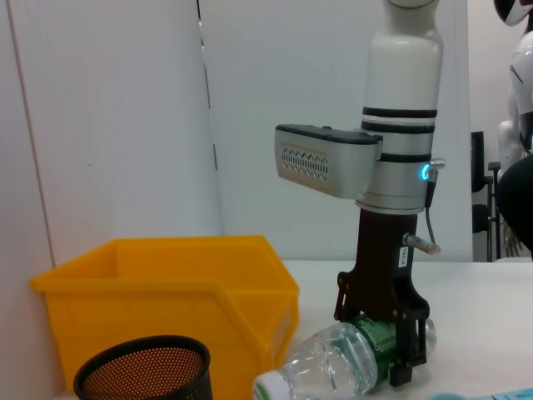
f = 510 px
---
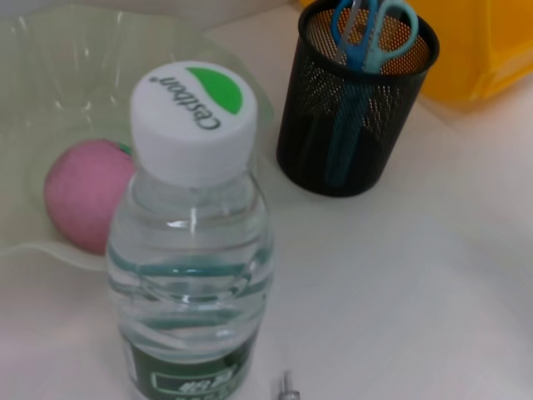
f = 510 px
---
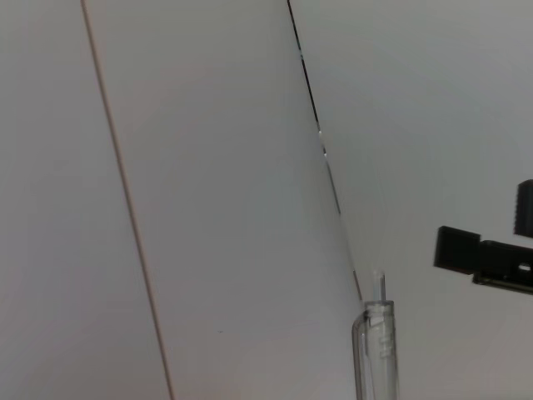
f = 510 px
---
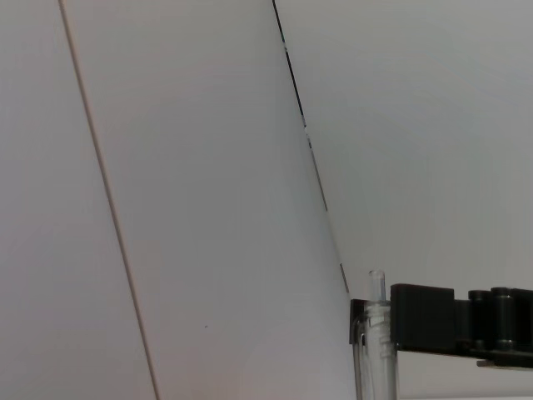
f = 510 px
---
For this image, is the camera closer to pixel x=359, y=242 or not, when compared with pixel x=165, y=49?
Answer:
No
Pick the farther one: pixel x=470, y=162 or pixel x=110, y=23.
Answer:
pixel x=470, y=162
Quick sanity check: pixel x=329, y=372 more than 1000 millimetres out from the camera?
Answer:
No
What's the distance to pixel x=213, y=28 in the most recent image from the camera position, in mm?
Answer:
610
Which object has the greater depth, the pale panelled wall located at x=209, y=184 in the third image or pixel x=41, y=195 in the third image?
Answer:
pale panelled wall located at x=209, y=184 in the third image
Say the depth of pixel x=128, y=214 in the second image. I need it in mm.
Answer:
152
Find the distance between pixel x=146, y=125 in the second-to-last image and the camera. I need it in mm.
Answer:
460
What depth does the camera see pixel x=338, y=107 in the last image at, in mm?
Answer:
729
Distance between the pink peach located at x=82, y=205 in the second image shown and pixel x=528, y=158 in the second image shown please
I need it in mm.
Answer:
331
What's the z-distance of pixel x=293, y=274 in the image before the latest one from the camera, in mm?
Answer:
613
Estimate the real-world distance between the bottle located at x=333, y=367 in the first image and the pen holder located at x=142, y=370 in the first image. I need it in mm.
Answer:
154
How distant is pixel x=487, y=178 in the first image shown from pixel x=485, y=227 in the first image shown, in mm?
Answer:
249
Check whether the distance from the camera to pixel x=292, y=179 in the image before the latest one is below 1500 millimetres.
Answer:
Yes
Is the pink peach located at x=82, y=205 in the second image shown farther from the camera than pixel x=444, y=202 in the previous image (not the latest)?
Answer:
No
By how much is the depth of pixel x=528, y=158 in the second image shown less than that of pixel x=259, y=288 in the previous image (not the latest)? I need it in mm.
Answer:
151
